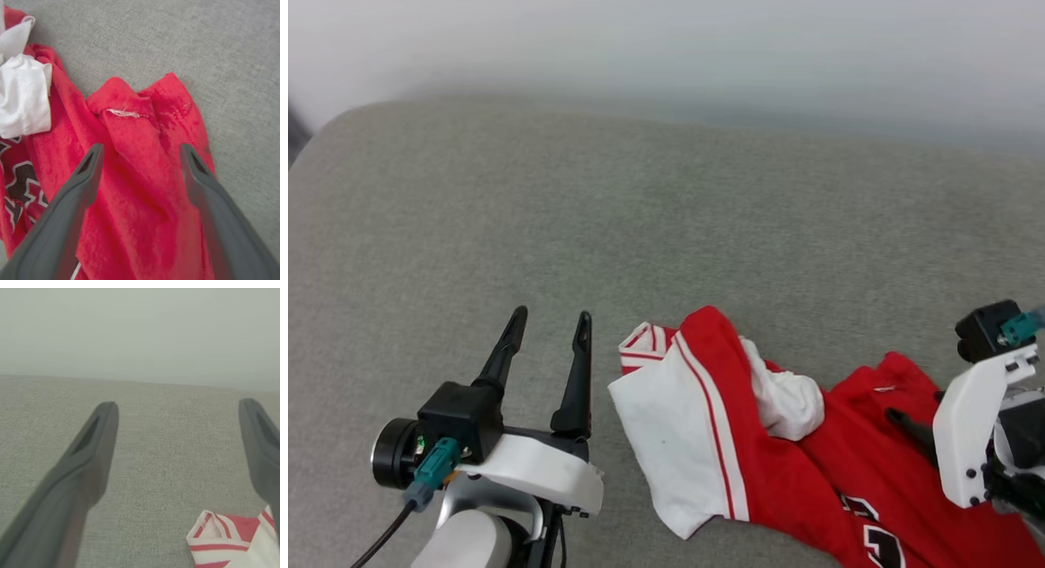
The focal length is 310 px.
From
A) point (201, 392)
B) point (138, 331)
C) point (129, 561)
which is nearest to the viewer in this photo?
point (129, 561)

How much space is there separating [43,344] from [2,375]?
160 mm

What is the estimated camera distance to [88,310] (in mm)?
598

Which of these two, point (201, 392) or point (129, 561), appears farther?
point (201, 392)

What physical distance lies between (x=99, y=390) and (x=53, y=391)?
6.3cm

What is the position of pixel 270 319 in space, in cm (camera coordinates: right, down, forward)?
(26.0, -21.7, 56.0)

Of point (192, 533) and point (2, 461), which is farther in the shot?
point (2, 461)

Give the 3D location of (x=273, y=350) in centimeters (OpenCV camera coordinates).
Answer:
(27.9, -16.2, 59.6)

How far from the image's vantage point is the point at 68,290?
0.581 m

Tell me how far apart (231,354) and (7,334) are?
1.519 feet

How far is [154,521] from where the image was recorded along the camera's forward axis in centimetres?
26.9

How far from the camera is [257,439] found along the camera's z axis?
8.4 cm

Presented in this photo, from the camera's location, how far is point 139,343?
625 millimetres

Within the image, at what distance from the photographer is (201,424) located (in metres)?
0.380

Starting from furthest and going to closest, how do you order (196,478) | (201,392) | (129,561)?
(201,392), (196,478), (129,561)

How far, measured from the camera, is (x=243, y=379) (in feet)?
2.111

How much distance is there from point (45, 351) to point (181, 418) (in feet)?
1.300

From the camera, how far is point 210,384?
658 millimetres

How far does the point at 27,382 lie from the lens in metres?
0.492

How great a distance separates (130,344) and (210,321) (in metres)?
0.172

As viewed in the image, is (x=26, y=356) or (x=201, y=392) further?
(x=26, y=356)

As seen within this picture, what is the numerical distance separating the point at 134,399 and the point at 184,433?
0.355ft

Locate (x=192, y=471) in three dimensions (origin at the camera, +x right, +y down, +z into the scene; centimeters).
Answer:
(5.2, 4.3, 31.1)
